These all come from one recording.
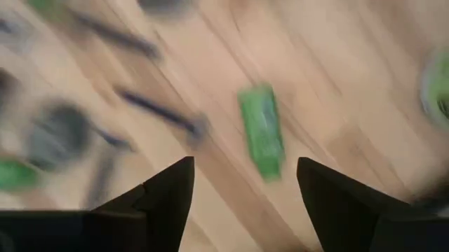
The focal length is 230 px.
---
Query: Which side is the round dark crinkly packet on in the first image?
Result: left
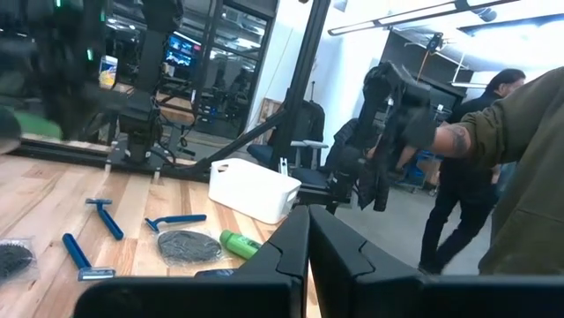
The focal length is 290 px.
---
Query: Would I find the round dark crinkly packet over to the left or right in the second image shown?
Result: left
